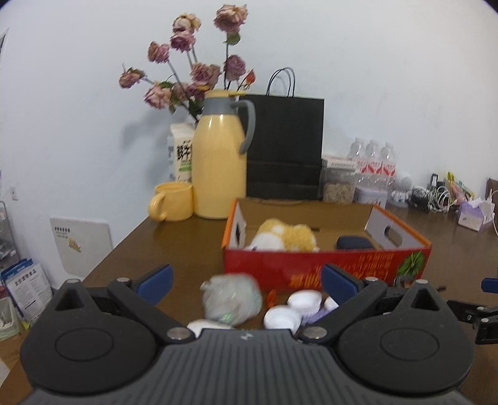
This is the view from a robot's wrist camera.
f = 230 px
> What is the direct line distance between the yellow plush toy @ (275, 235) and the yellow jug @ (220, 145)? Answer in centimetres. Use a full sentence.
The direct distance between the yellow plush toy @ (275, 235) and the yellow jug @ (220, 145) works out to 26.1 centimetres.
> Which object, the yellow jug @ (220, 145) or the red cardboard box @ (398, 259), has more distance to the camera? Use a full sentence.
Measured from the camera, the farther of the yellow jug @ (220, 145) and the red cardboard box @ (398, 259) is the yellow jug.
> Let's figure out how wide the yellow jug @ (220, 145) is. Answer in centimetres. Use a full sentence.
The yellow jug @ (220, 145) is roughly 13.1 centimetres across.
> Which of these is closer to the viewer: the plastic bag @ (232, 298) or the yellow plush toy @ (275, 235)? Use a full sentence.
Between the plastic bag @ (232, 298) and the yellow plush toy @ (275, 235), the lens is nearest to the plastic bag.
